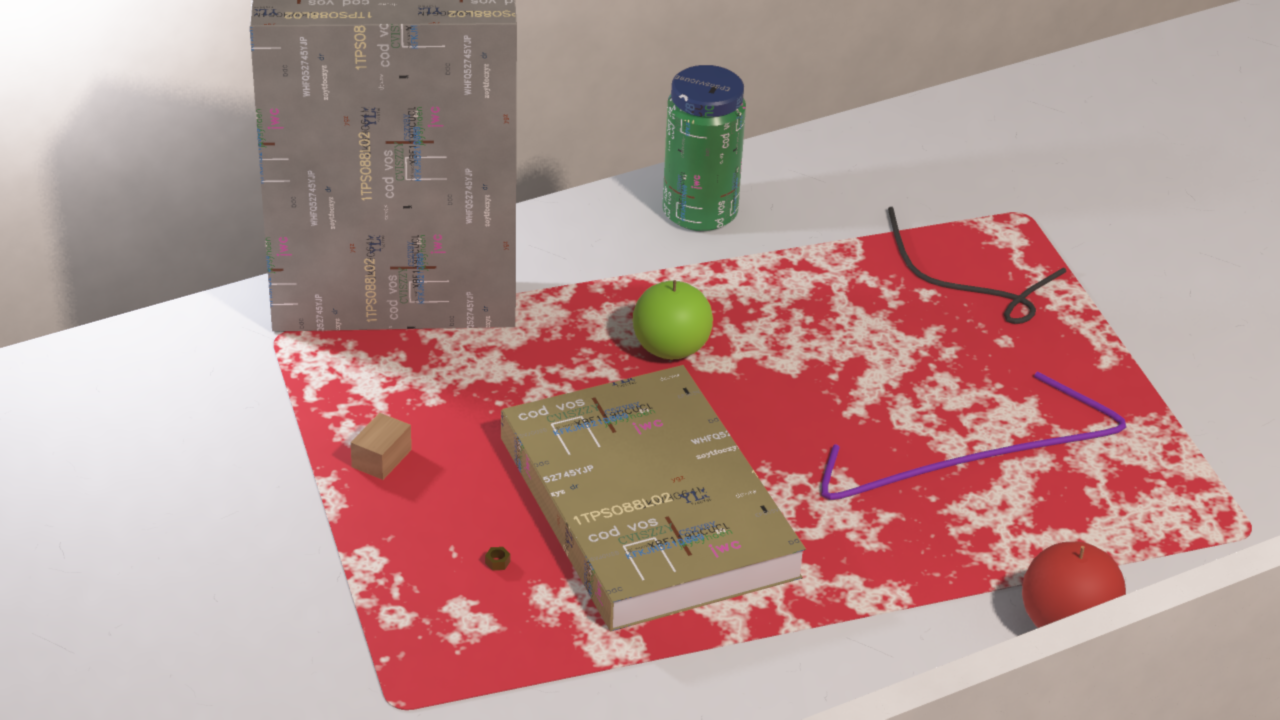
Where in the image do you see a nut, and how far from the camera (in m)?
(497,554), 1.858 m

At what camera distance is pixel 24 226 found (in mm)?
2193

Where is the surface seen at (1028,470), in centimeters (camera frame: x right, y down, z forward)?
(29.8, 8.5, 195.4)

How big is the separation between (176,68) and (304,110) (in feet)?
0.98

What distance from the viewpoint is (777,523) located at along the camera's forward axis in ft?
6.09

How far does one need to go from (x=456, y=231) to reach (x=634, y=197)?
257mm

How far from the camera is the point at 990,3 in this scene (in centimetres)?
260.2

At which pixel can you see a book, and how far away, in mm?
(650, 497), 1872 mm

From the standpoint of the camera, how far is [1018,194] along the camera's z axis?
2.24 meters

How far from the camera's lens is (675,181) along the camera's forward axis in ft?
7.06

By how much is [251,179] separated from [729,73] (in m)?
0.46

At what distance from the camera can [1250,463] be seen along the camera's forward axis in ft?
6.47

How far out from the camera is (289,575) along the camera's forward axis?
1.84m

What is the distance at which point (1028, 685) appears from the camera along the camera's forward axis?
141.8 cm

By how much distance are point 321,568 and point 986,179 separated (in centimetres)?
74.1

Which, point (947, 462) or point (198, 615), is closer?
point (198, 615)

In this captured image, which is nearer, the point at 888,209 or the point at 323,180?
the point at 323,180

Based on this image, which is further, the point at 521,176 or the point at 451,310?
the point at 521,176

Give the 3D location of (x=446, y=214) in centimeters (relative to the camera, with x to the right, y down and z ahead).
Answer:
(-15.1, -11.4, 199.0)
